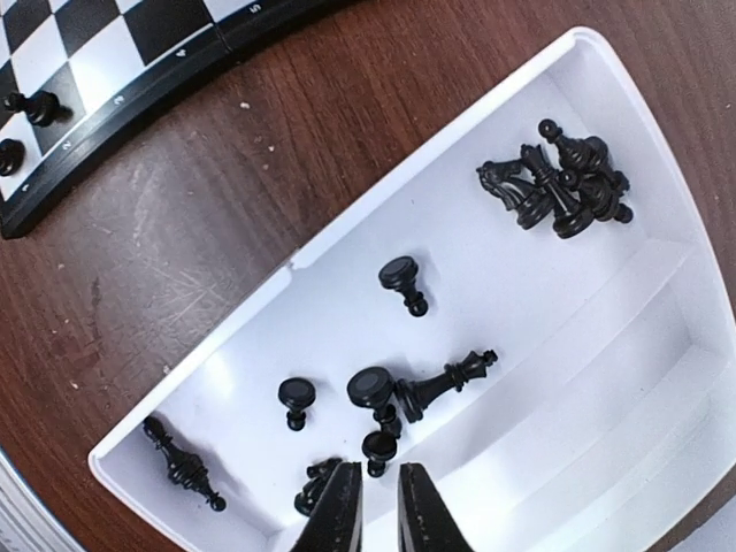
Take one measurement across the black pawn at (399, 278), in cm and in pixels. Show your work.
Real size ≈ 2.0 cm
Edges: (395, 259), (407, 307)
Size in pixels = √((407 - 395)² + (307 - 259)²) = 49 px
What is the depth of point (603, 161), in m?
0.140
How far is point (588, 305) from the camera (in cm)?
16.3
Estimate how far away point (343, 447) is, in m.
0.170
